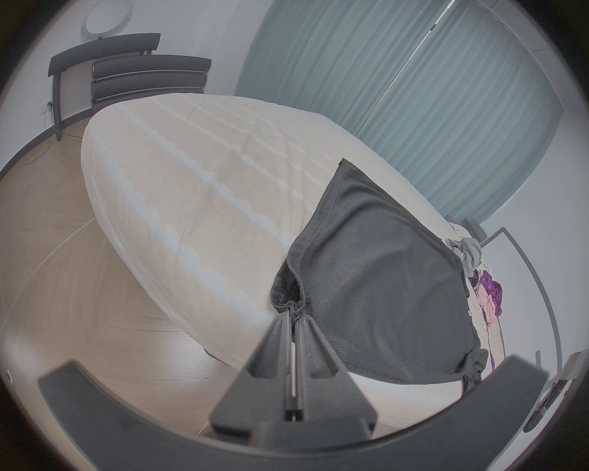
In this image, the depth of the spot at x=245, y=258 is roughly thirteen centimetres.
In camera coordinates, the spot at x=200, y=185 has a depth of fifteen centimetres.
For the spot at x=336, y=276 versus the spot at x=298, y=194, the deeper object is the spot at x=298, y=194.
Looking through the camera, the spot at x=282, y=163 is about twenty-five centimetres away.
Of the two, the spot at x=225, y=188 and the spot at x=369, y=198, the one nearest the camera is the spot at x=225, y=188.
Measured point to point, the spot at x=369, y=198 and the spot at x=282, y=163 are nineteen centimetres apart.
